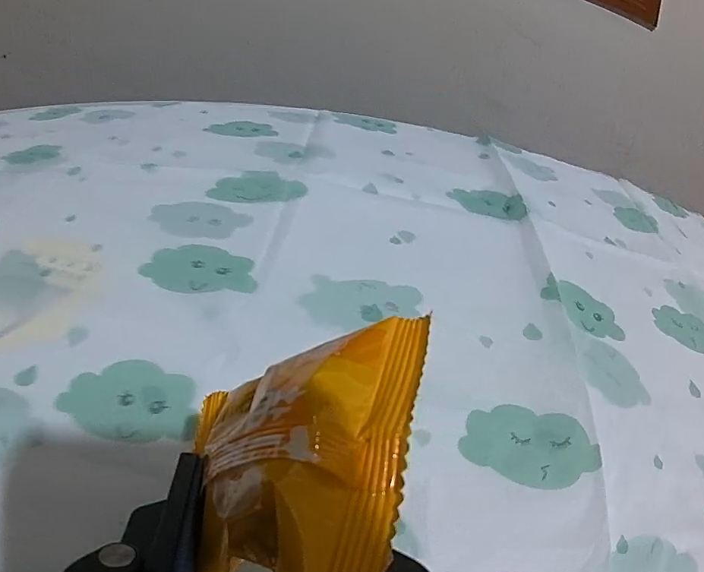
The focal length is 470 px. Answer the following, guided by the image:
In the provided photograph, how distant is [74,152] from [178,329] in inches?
10.41

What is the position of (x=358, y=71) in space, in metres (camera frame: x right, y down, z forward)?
(0.039, -0.507, 1.028)

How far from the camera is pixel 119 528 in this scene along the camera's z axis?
136 millimetres

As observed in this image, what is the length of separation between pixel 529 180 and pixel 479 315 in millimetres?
215

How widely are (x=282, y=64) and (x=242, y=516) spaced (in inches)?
44.12

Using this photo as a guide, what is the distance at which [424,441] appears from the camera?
18.7cm

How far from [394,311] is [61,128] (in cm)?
40.3

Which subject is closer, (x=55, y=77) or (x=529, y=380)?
(x=529, y=380)

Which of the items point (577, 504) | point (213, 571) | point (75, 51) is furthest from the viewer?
point (75, 51)

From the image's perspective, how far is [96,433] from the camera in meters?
0.164

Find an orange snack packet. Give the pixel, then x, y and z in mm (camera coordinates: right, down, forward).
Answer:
(314, 449), at (-6, 27, 75)

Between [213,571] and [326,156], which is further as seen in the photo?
[326,156]

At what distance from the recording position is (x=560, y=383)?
224 millimetres

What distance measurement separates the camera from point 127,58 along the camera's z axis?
1.012 m

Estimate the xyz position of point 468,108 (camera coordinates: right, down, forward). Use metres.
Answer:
(0.297, -0.429, 1.058)

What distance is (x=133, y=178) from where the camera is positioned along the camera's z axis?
0.325m

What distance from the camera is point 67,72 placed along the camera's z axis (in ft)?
3.358

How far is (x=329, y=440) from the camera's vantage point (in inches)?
2.98
